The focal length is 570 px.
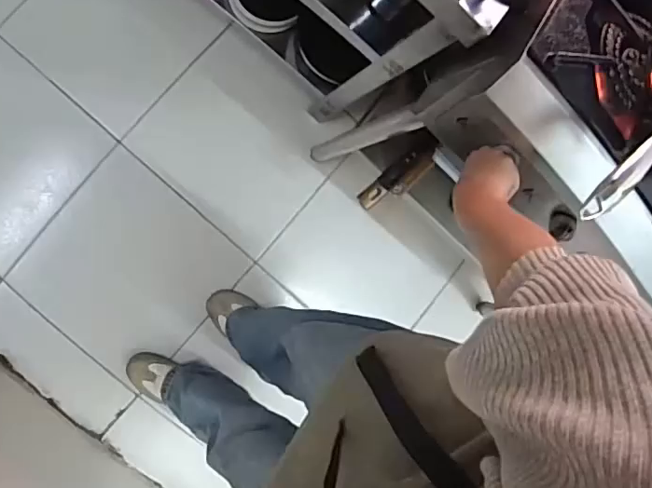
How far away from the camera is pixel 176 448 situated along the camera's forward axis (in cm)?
139.7

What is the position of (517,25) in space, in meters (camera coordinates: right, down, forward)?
(0.229, -0.246, 0.600)

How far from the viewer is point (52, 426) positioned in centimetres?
111.1

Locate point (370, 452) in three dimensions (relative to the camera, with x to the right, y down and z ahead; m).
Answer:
(0.053, 0.220, 0.578)

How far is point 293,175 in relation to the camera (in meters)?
1.290

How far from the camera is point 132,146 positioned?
1164 millimetres

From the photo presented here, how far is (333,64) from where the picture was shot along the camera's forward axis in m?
1.022

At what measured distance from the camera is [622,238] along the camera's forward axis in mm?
615

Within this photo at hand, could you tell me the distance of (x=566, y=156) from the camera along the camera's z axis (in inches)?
22.35

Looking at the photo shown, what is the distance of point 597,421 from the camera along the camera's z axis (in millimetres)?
189

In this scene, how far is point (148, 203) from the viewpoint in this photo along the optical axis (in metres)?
1.190
